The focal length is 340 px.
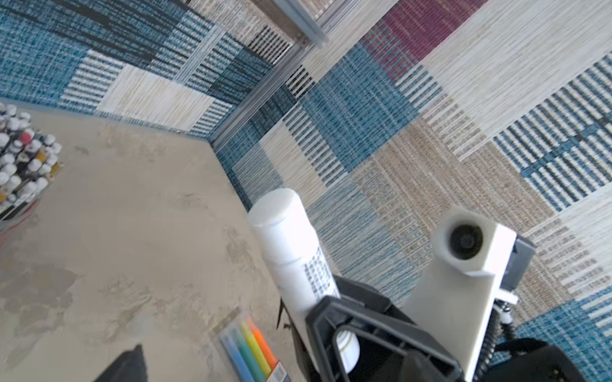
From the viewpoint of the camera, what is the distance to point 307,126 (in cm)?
83.2

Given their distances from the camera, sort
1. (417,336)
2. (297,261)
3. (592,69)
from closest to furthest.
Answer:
1. (297,261)
2. (417,336)
3. (592,69)

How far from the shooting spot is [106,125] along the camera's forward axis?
587mm

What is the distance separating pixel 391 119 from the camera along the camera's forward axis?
0.752 metres

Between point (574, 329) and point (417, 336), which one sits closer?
point (417, 336)

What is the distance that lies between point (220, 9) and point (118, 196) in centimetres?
36.8

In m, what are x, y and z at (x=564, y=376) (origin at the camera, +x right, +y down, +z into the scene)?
(0.152, 0.103, 0.223)

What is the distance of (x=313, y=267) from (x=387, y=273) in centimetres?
65.2

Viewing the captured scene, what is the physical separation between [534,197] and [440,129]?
19.7cm

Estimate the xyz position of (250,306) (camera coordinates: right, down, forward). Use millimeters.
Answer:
(-108, 201, 628)

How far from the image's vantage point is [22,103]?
476 mm

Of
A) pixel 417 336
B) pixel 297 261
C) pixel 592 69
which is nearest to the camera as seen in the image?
pixel 297 261

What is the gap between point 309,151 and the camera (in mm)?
831

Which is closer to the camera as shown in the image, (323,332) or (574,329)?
(323,332)

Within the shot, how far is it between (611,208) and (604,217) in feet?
0.053

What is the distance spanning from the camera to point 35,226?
15.18 inches

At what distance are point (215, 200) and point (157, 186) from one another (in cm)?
15.4

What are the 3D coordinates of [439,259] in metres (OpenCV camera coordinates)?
(0.081, 0.039, 0.219)

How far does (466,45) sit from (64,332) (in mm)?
790

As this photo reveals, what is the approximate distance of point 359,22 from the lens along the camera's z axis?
77.8cm

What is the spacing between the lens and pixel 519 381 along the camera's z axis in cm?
23.2

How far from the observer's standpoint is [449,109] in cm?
70.6

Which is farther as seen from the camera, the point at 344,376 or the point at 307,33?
the point at 307,33
